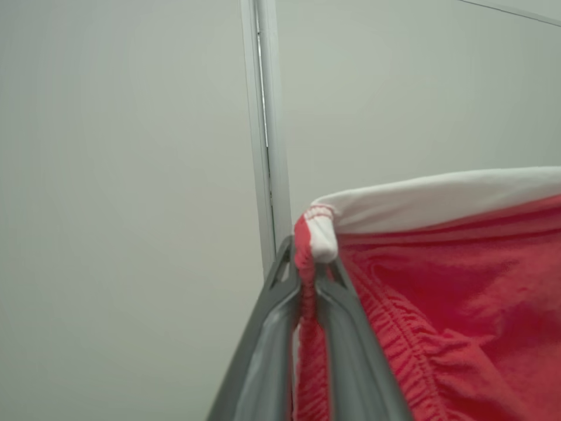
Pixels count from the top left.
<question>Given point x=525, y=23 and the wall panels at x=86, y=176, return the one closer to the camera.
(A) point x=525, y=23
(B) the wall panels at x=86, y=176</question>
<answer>B</answer>
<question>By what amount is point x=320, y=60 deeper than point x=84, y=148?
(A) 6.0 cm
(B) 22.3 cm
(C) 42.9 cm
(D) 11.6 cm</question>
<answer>D</answer>
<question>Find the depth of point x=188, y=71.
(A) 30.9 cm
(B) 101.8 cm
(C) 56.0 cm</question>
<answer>C</answer>
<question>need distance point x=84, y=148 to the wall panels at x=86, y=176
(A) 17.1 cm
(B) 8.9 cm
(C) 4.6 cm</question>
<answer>C</answer>
